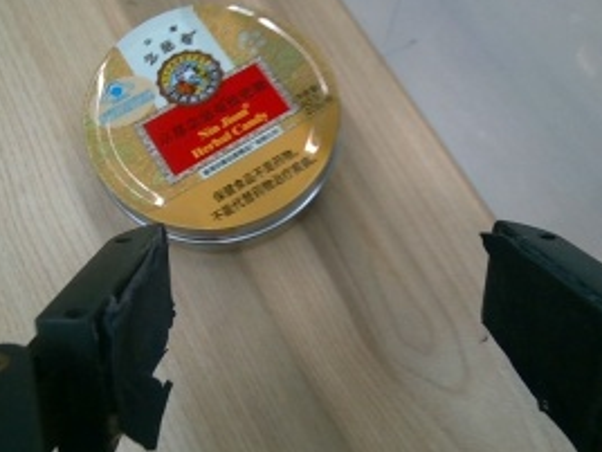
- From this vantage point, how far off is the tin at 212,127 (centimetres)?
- Approximately 12.9 centimetres.
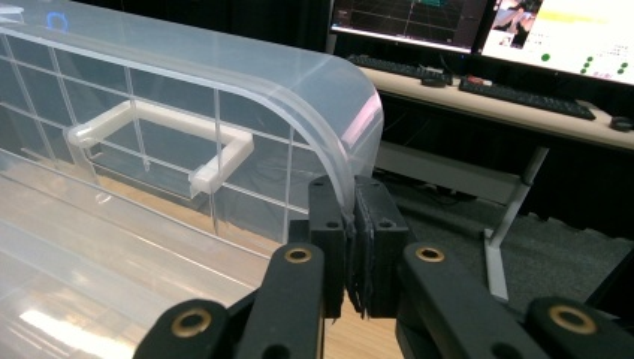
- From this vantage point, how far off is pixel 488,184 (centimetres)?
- Approximately 150.9 centimetres.
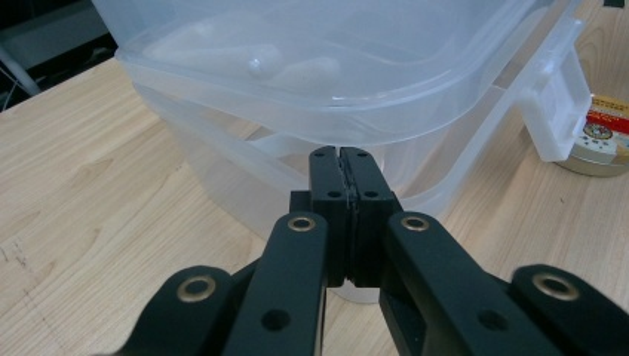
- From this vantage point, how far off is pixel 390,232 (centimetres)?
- Approximately 7.5 centimetres.
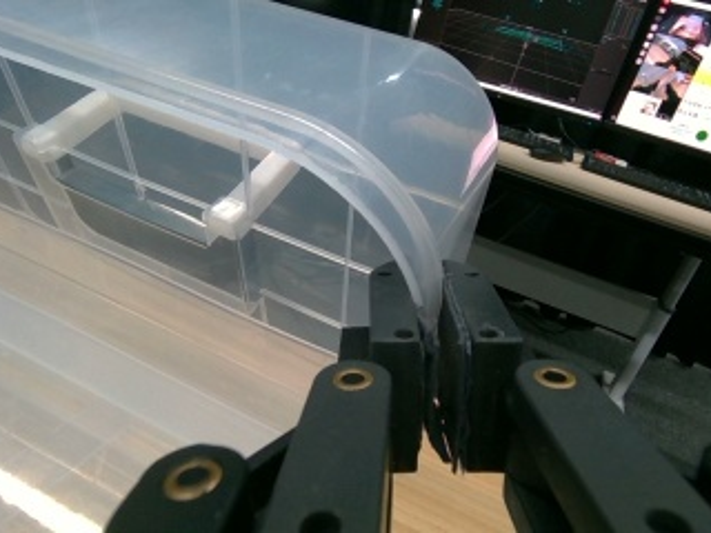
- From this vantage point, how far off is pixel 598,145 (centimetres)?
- Approximately 143.9 centimetres.
